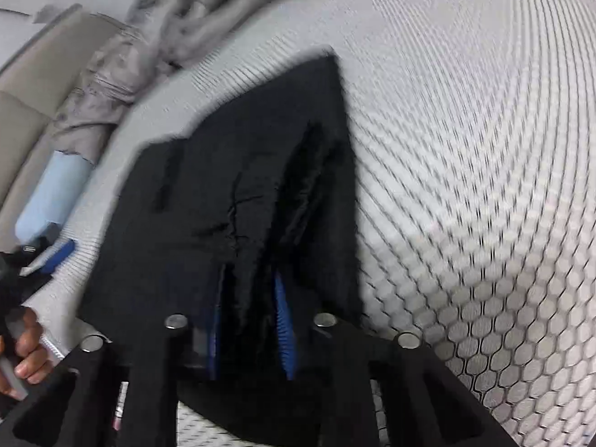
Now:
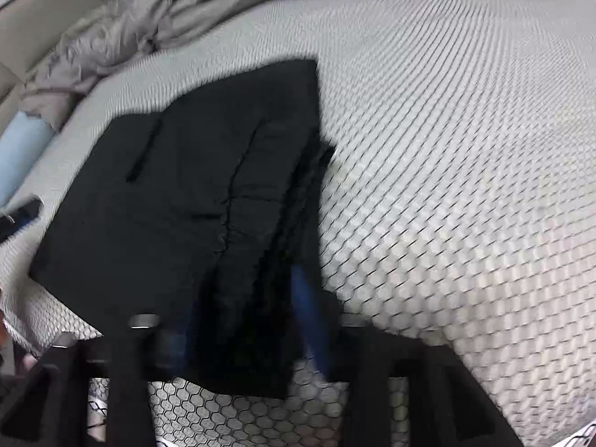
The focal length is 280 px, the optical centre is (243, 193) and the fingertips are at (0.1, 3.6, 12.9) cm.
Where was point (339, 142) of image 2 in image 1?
[372, 142]
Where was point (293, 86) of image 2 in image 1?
[314, 91]
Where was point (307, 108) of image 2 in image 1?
[332, 111]
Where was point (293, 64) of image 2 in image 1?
[311, 64]
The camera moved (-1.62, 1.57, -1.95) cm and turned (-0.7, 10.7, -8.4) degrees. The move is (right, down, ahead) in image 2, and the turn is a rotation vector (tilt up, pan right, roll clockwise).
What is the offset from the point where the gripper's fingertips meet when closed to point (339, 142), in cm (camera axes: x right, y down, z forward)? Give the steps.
In image 1: (372, 142)
Lens distortion: too large to triangulate
Depth ≈ 21.0 cm
Right of the camera ≈ 7.6 cm
Down from the camera ≈ -4.0 cm
Offset = (right, down, depth) - fingertips = (7.6, -4.0, 21.0) - (0.1, 3.6, 12.9) = (7.5, -7.6, 8.1) cm
Between the fingers? no
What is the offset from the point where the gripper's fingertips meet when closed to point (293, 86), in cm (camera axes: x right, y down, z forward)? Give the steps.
In image 1: (314, 91)
Lens distortion: too large to triangulate
Depth ≈ 25.0 cm
Right of the camera ≈ 4.8 cm
Down from the camera ≈ -10.2 cm
Offset = (right, down, depth) - fingertips = (4.8, -10.2, 25.0) - (0.1, 3.6, 12.9) = (4.7, -13.8, 12.1) cm
Between the fingers? no
